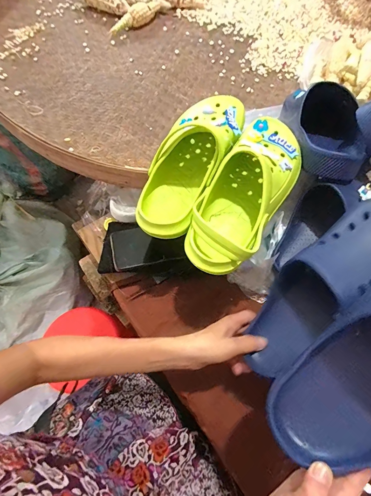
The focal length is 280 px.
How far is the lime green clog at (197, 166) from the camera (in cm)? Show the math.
Opposite edges: (230, 95), (151, 236)
Physical size ≈ 25.7 cm
Size in the image = √((230 − 151)² + (236 − 95)²) = 162 px
Depth = focal length × physical size ÷ size in the image = 280 × 25.7 ÷ 162 = 44.4 cm
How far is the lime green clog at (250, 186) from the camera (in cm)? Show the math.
Opposite edges: (284, 124), (200, 270)
Physical size ≈ 25.0 cm
Size in the image = √((284 − 200)² + (270 − 124)²) = 168 px
Depth = focal length × physical size ÷ size in the image = 280 × 25.0 ÷ 168 = 41.7 cm
